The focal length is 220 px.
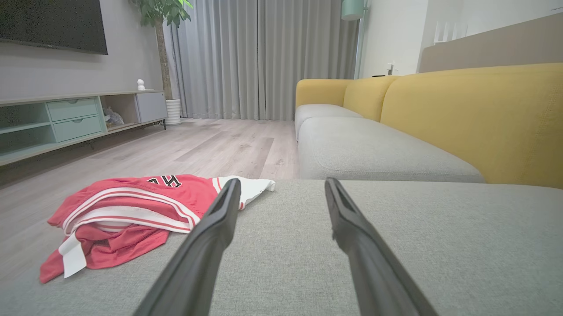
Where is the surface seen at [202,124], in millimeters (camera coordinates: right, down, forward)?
(-1169, -642, 3199)

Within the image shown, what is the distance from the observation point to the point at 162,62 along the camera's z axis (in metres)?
2.86

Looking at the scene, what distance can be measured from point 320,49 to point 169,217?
3.72 metres

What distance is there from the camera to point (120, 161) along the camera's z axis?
163.9 centimetres

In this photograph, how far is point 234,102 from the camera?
3678 mm

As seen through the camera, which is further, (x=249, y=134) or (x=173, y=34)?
(x=173, y=34)

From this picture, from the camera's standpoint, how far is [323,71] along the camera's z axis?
347.9 cm

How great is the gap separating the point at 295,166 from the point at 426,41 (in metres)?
1.40

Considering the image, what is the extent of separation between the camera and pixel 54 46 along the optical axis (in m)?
1.60

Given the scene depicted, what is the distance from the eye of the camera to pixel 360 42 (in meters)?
3.15

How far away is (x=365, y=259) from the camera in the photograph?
0.07m

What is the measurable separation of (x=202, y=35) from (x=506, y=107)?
12.643 ft

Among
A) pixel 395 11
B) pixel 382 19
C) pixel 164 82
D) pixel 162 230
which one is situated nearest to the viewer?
pixel 162 230

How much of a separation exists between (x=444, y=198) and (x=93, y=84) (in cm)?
288.5

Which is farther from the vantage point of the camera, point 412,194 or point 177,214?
point 412,194

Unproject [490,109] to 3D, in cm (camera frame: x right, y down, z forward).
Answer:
(71.3, -19.9, 70.2)

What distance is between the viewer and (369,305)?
0.201 feet

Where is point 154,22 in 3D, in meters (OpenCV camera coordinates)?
(-1.653, -1.900, 2.709)

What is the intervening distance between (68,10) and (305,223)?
105.22 inches

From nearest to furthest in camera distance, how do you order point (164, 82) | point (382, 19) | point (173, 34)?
point (382, 19), point (164, 82), point (173, 34)

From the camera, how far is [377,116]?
1681 mm

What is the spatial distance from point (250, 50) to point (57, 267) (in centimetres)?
374.5

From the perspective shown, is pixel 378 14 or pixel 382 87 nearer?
pixel 382 87
